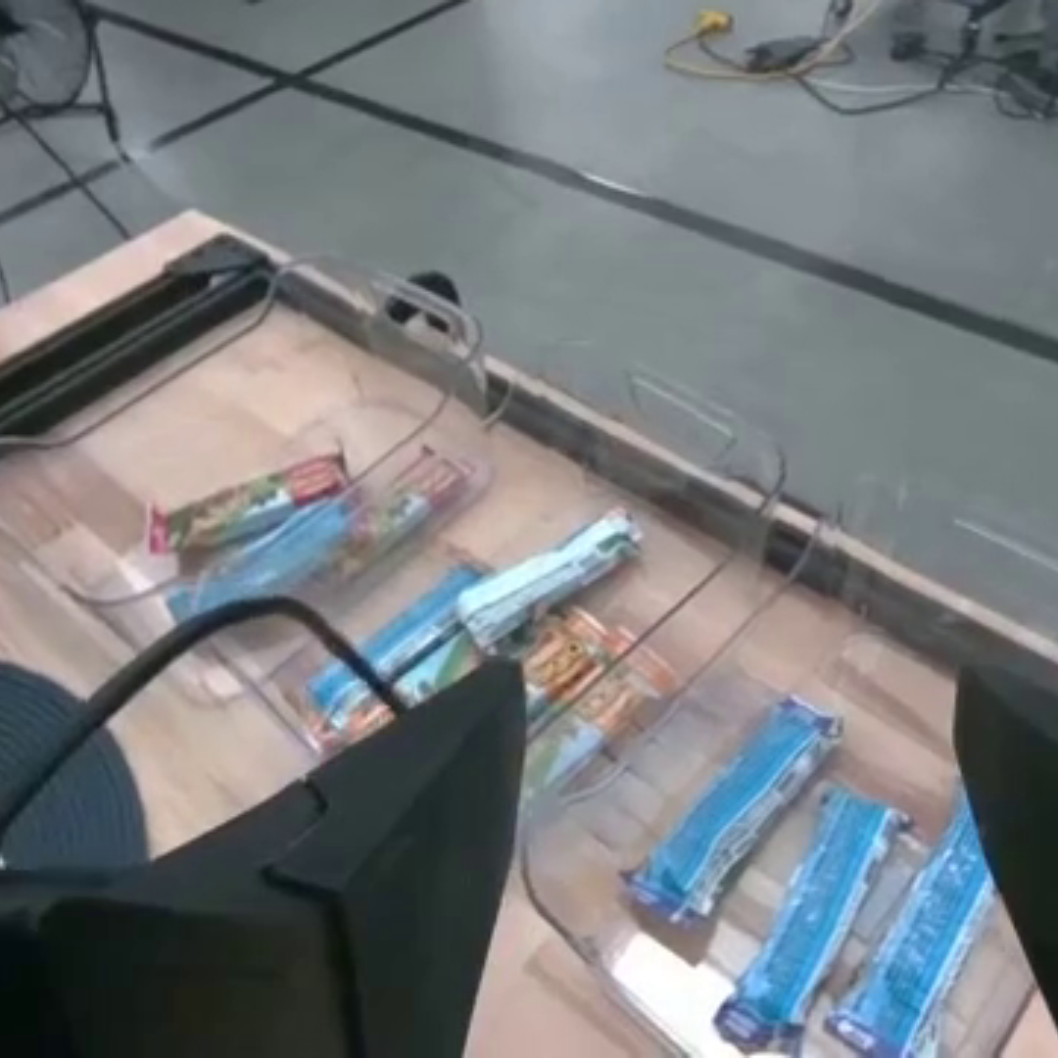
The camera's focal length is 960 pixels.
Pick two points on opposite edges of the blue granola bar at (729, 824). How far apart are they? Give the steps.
True size: about 12.9 cm
Opposite edges: (654, 909), (829, 715)
Apparent size = sqrt((829 - 654)^2 + (909 - 715)^2) = 261 px
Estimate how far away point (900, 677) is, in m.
0.501
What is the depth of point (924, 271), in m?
2.261
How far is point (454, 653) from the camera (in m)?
0.503
